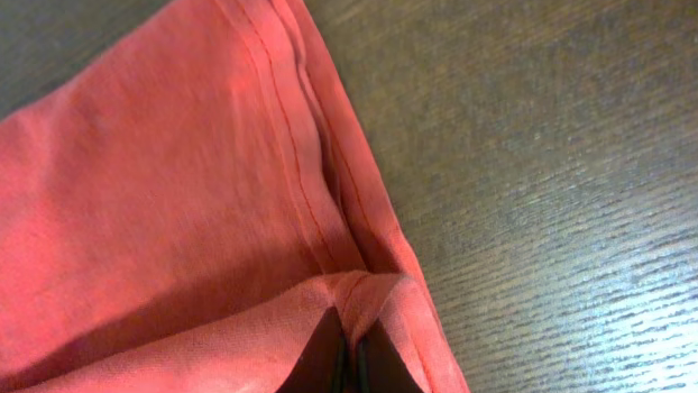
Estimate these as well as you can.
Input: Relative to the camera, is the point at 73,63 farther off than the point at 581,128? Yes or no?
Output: Yes.
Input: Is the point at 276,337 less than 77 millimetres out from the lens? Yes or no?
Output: No.
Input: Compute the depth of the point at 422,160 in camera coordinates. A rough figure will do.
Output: 114 millimetres.
